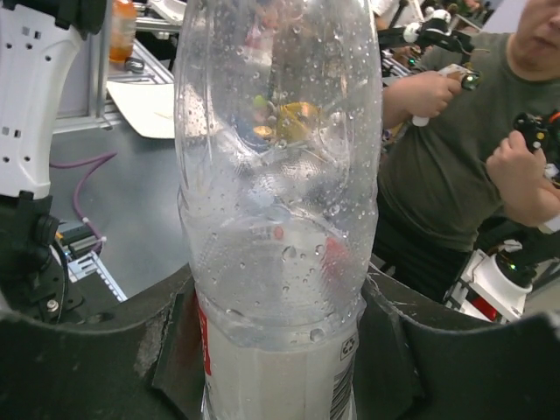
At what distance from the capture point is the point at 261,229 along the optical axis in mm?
78

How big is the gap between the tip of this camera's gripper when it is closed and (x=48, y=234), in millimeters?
374

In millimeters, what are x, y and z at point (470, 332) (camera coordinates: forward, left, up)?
(43, -24, -15)

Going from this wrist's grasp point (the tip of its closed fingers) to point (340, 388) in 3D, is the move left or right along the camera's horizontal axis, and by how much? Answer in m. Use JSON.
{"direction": "right", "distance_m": 0.019}

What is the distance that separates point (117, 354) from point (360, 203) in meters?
0.060

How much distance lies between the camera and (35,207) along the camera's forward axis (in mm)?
382

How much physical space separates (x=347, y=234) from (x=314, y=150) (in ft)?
0.074

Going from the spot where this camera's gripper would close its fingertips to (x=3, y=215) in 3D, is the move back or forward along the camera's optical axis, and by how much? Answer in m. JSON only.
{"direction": "forward", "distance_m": 0.218}

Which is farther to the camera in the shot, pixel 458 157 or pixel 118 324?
pixel 458 157

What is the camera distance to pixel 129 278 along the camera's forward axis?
0.519 m

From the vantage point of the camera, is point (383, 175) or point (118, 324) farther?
point (383, 175)

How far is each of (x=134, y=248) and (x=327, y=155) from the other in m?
0.549

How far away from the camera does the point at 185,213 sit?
0.279 feet

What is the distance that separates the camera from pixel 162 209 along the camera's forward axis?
639 mm

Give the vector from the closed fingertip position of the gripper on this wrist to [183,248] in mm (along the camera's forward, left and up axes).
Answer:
(450, 173, -44)

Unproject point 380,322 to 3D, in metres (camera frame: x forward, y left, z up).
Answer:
(0.083, -0.024, -0.027)

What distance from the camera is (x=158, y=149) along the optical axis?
74.8 cm

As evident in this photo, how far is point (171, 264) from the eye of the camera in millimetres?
567

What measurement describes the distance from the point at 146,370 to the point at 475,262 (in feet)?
3.076

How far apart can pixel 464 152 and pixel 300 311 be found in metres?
0.807

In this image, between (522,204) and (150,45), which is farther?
(150,45)

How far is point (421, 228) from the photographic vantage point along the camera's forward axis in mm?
916

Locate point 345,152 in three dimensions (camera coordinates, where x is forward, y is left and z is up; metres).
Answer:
(0.079, -0.014, 0.014)

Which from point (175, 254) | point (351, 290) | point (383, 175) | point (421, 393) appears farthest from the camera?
point (383, 175)

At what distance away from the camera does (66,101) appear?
0.686m

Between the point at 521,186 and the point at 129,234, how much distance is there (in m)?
0.679

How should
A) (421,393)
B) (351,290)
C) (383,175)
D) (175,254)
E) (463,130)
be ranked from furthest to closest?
(383,175), (463,130), (175,254), (351,290), (421,393)
